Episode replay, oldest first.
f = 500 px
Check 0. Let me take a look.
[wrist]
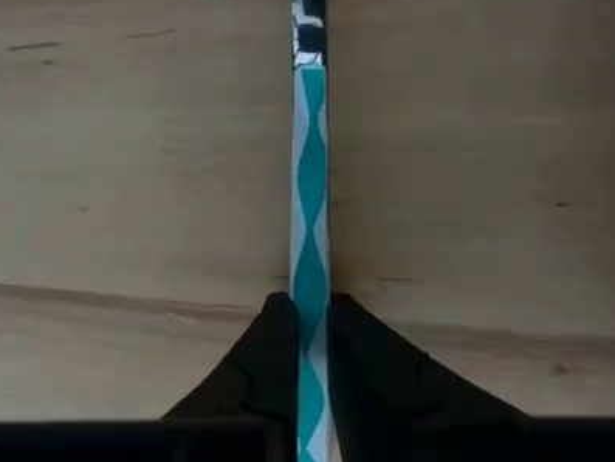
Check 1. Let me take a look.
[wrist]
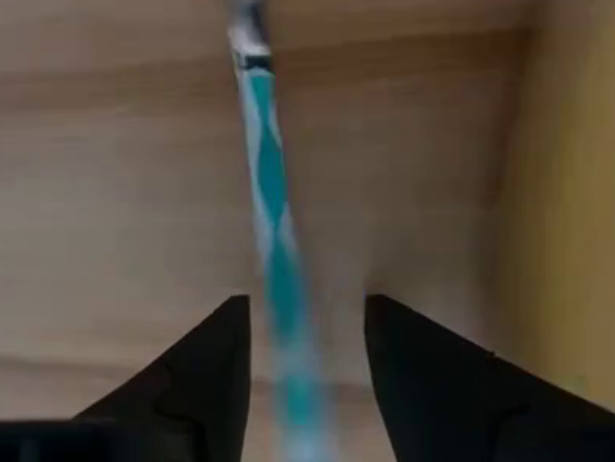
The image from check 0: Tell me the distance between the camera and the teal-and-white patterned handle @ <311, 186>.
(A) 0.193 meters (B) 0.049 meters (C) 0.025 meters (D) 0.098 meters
D
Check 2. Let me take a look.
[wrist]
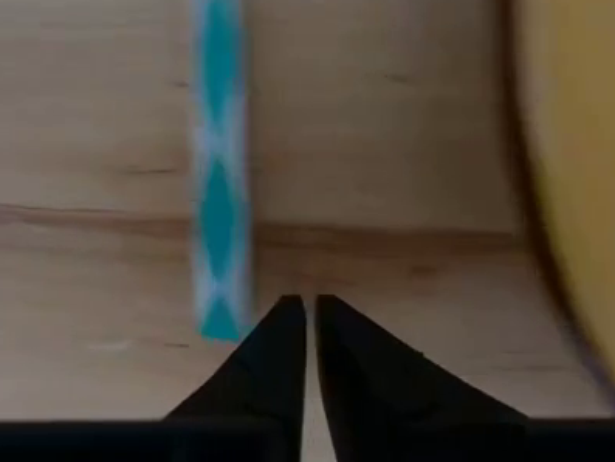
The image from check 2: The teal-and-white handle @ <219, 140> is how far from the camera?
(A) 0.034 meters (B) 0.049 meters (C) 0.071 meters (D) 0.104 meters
D
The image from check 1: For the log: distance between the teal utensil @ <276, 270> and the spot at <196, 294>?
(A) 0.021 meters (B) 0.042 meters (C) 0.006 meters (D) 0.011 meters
A
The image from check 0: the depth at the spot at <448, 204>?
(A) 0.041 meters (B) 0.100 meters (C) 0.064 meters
B
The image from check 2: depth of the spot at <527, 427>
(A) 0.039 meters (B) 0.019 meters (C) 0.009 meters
A
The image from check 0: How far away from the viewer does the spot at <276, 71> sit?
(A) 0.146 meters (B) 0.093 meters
B
